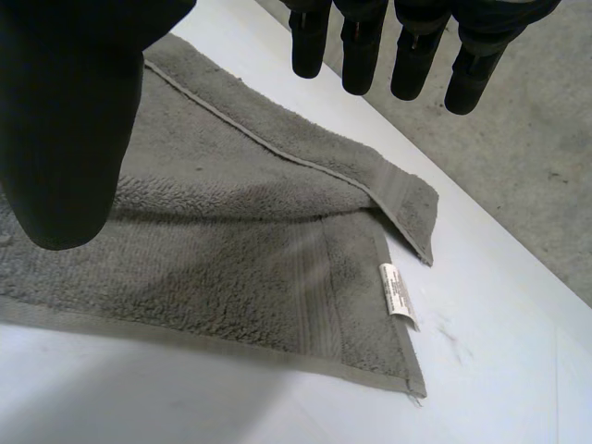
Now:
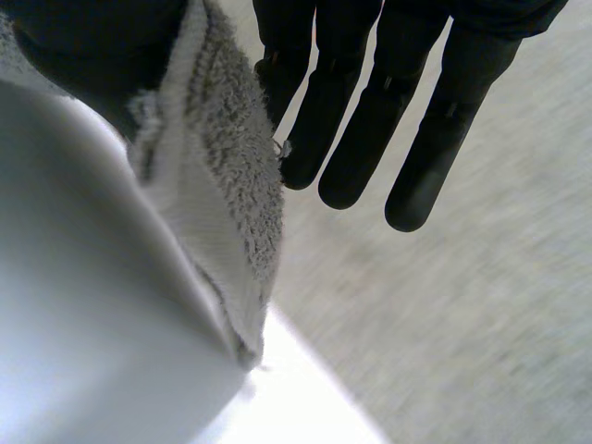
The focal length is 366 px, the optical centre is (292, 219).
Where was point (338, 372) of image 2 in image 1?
[544, 259]
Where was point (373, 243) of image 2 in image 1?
[589, 133]
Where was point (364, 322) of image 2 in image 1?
[576, 212]
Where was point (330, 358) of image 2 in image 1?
[536, 247]
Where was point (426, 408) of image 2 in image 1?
out of view
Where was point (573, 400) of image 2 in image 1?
out of view
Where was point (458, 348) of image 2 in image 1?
out of view
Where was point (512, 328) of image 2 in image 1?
out of view
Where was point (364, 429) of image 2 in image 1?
[579, 307]
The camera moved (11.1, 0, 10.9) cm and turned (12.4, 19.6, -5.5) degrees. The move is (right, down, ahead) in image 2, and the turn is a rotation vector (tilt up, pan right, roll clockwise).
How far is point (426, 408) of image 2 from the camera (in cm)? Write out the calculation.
Match in image 1: out of view, so can't triangulate
Estimated depth ≈ 51.2 cm
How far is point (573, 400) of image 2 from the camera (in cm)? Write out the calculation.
Match in image 1: out of view, so can't triangulate
Estimated depth ≈ 46.2 cm
